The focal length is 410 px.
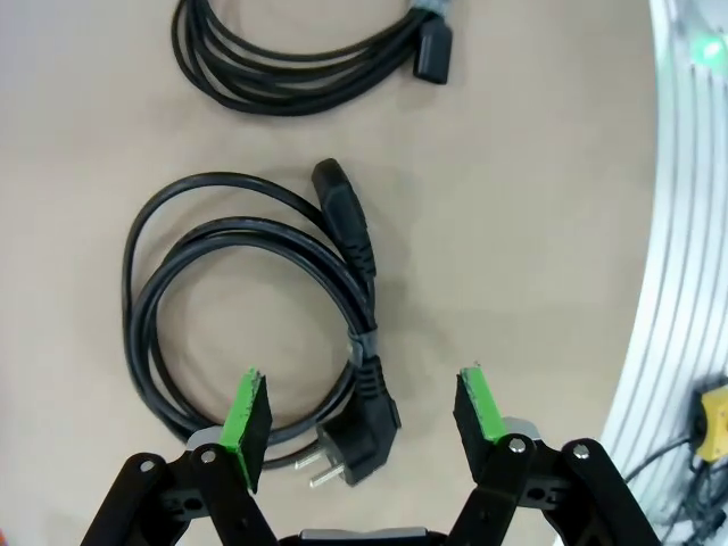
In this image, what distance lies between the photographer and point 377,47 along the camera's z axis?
18.4 centimetres

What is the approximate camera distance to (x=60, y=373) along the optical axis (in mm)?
239

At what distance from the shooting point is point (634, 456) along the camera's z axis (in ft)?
1.280

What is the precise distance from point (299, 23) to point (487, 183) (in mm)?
135

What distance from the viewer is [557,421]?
226mm

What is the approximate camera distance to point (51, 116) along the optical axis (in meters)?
0.206

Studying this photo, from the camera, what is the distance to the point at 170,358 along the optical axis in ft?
0.756

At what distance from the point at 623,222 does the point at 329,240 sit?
16.8 centimetres

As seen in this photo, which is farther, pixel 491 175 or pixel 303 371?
pixel 303 371

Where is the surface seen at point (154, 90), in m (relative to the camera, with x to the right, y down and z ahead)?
(-0.122, -0.112, 0.202)

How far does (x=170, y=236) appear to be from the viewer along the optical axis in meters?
0.217

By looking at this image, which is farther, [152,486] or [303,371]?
[303,371]

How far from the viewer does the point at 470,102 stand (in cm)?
19.7

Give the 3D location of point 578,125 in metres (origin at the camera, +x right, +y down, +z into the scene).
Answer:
(0.120, -0.086, 0.195)

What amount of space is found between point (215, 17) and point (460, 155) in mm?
158

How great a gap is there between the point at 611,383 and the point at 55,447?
0.418 metres

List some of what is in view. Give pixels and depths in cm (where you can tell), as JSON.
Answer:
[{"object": "bench", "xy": [546, 228], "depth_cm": 20.6}, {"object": "plugged cable coil", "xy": [347, 217]}]
